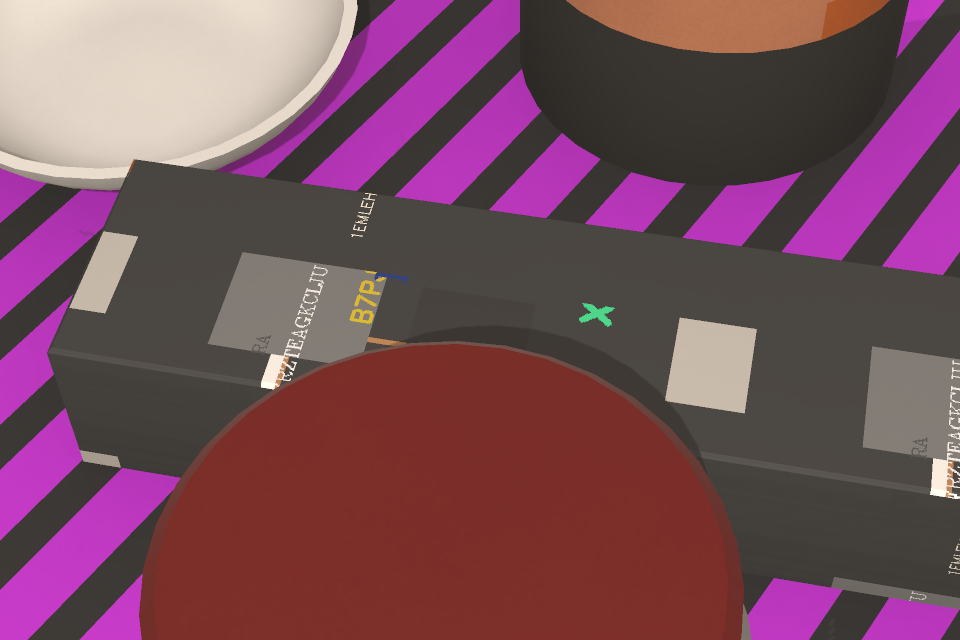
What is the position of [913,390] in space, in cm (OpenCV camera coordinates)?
(7.7, 1.2, 31.9)

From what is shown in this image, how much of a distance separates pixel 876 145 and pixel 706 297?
9.5cm

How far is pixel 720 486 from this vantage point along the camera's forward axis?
318 mm

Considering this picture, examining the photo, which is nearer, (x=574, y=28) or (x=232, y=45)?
(x=574, y=28)

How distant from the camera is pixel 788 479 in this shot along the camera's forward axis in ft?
1.023

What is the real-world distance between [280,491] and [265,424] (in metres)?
0.010

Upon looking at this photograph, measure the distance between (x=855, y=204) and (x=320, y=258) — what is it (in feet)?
0.414

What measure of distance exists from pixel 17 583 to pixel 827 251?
18.1cm

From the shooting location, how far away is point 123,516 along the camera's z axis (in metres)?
0.350

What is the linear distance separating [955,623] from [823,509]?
0.038 m

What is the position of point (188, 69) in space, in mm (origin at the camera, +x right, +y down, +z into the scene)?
(-68, -58, 421)

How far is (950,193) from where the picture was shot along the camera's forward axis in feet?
1.306

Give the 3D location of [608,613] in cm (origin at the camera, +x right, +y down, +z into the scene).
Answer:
(1.5, 3.3, 20.5)

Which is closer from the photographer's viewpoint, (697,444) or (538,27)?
(697,444)

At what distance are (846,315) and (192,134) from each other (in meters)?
0.159

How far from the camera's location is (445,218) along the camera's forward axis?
0.347 meters

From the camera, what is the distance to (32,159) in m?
0.397

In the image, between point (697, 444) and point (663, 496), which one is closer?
point (663, 496)

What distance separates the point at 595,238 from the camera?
34.3cm

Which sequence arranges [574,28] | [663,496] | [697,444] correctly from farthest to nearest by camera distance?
[574,28] > [697,444] > [663,496]

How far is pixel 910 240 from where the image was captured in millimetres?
390

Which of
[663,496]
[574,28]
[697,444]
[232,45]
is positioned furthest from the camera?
[232,45]

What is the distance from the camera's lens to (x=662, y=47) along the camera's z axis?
37.2 cm
